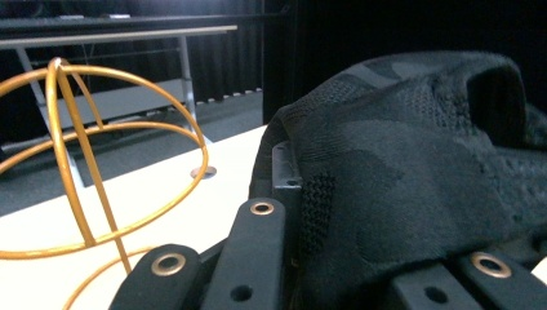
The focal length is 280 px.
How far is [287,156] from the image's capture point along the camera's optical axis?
0.101 meters

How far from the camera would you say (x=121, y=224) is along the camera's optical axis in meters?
0.408

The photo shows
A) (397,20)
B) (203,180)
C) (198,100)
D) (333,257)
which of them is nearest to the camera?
(333,257)

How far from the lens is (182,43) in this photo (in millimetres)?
1626

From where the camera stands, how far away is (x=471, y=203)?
6.4cm

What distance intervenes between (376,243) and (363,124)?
0.102 ft

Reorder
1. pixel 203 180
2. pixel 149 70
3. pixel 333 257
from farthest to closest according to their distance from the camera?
1. pixel 149 70
2. pixel 203 180
3. pixel 333 257

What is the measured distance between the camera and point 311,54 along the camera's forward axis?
1360 mm

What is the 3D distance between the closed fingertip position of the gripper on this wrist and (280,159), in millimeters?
17

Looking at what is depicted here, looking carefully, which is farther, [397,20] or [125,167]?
[125,167]

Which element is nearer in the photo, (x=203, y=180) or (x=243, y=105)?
(x=203, y=180)

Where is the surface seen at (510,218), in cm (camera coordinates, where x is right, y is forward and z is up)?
(5.5, 6.4, -1.5)

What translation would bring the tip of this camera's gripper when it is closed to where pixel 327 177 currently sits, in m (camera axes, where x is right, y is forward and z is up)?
(0.005, -0.036, 0.001)

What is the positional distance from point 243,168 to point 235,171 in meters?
0.016

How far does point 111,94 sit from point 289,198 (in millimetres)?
1775

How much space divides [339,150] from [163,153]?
1837 mm

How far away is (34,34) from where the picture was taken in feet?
2.707

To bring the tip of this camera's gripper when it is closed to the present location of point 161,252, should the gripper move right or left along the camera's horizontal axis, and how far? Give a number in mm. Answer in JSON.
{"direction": "left", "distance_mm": 35}

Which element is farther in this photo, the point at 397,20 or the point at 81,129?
the point at 397,20

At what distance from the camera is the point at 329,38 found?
1.225 metres

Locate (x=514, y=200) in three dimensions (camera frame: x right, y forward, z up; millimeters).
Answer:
(57, 66, -11)

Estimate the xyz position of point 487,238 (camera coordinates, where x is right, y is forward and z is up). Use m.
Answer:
(0.047, 0.061, -0.018)

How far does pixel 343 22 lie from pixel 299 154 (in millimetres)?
1212

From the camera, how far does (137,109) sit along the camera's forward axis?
169.2 cm

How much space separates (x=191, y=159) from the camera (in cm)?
56.4

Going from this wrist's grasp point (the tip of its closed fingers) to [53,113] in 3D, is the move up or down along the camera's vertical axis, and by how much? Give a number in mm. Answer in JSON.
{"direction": "up", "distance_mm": 29}
